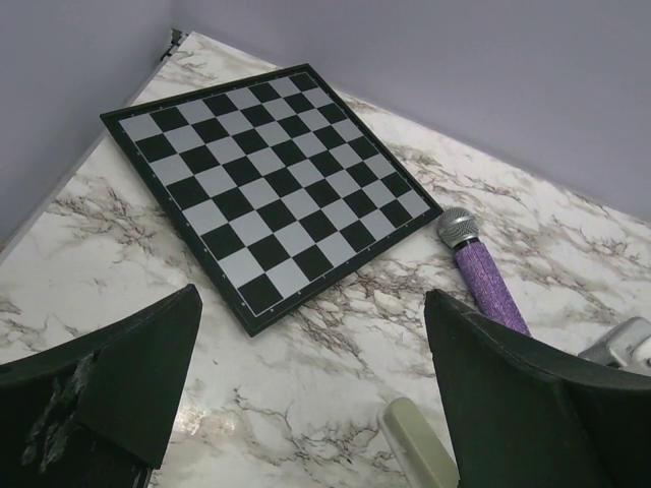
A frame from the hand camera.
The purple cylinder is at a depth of 19 inches.
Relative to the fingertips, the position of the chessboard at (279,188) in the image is higher.
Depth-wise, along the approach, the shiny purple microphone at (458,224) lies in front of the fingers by 11 inches.
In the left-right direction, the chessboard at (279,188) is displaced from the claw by 2 inches to the left.
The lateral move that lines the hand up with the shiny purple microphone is 7 inches to the right.
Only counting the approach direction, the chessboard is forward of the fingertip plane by 11 inches.
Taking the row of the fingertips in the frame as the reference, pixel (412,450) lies below it.
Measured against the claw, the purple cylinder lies right.
